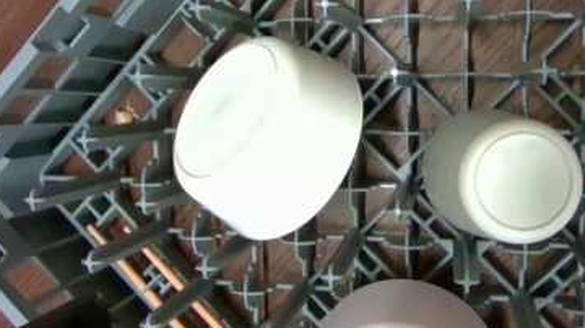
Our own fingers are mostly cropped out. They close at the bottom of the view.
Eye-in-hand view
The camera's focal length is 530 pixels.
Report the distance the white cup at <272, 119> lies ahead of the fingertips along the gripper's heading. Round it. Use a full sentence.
Measured along the approach axis, the fingertips are short of the white cup at <272, 119> by 0.17 m.
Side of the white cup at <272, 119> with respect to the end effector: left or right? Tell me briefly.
The white cup at <272, 119> lies to the gripper's left.
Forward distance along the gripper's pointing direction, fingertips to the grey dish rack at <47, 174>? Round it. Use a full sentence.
The approach-axis offset between the TCP and the grey dish rack at <47, 174> is 0.28 m.
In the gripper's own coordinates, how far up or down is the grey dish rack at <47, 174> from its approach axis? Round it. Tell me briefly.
The gripper should go 0.13 m down.
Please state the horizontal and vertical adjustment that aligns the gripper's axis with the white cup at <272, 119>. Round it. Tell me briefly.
Shift 0.05 m left and 0.03 m down.
